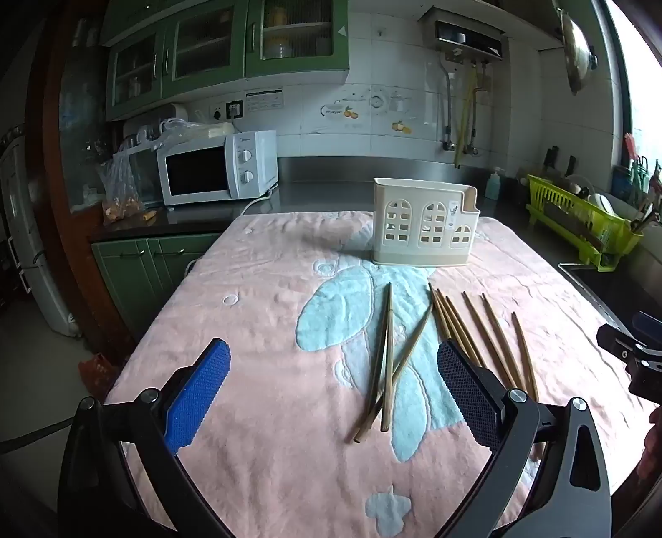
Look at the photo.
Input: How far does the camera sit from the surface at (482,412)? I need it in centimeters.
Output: 6.3 cm.
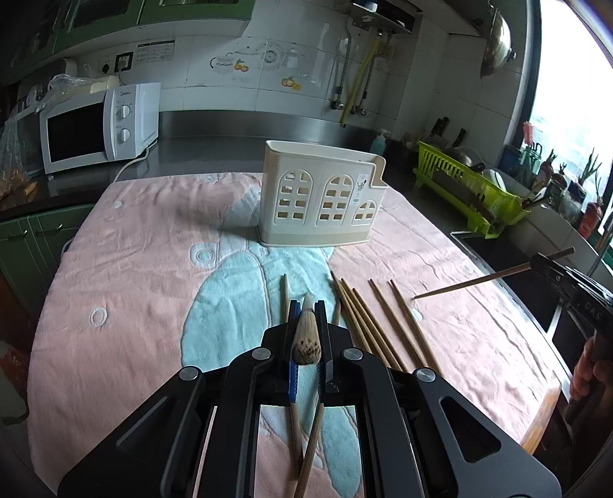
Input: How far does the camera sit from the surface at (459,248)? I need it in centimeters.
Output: 53.4 cm.
